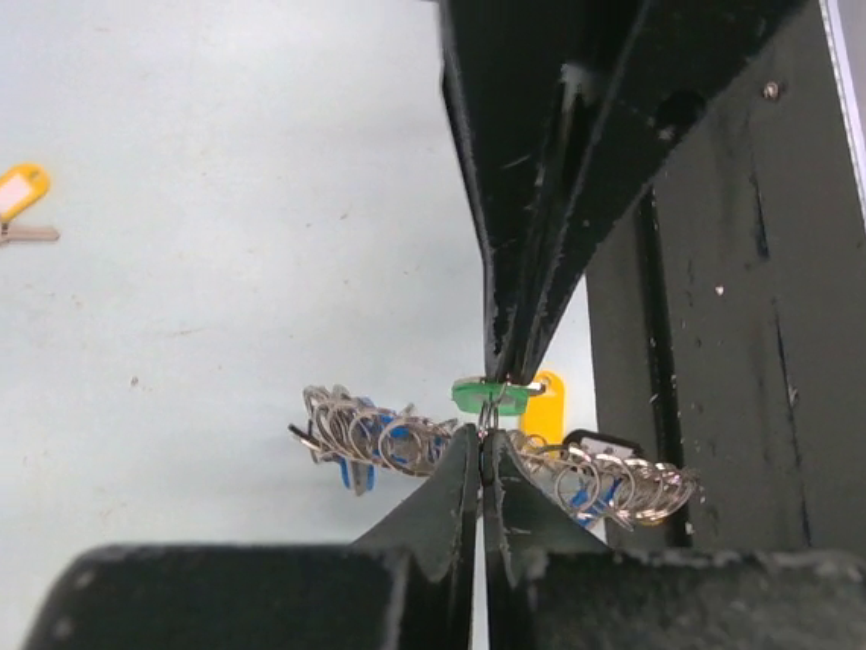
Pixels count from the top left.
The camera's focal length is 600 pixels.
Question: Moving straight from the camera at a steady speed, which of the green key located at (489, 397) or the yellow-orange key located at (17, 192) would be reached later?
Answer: the yellow-orange key

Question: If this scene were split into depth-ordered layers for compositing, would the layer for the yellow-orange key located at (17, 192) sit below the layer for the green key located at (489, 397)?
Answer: yes

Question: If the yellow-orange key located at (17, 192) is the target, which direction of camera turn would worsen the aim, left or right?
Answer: right

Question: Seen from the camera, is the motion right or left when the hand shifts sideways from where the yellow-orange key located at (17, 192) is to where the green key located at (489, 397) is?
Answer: right

